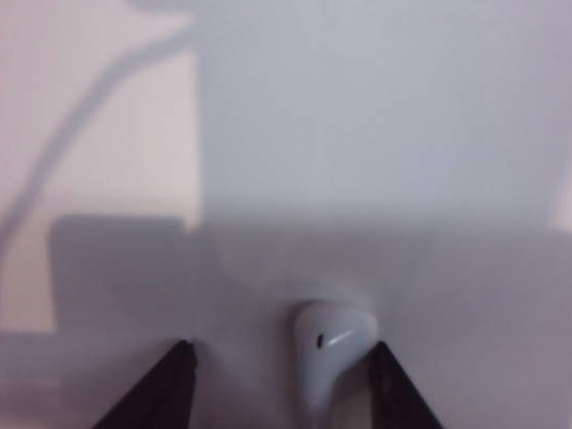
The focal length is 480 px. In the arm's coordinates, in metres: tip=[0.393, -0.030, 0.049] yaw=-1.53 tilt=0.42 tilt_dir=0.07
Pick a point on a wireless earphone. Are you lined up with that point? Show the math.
Wireless earphone: at (331, 346)
Where the gripper would land: (288, 352)
Gap right in the picture ≈ 0.009 m
Gap up in the picture ≈ 0.004 m
Picture right, in the arm's axes = (cos(yaw), sin(yaw)) = (cos(-1.53), sin(-1.53)) = (0.041, -0.999)
Picture up, in the arm's axes = (-sin(yaw), cos(yaw)) = (0.999, 0.041)
Move = gap right × picture right + gap up × picture up = 0.009 × (0.041, -0.999) + 0.004 × (0.999, 0.041) = (0.004, -0.009) m
Goal = tip + move = (0.393, -0.030) + (0.004, -0.009) = (0.397, -0.039) m
Length of the move = √(0.004² + (-0.009)²) = 0.010 m
Lined up (within 0.02 m)? 0.010 < 0.02, so yes
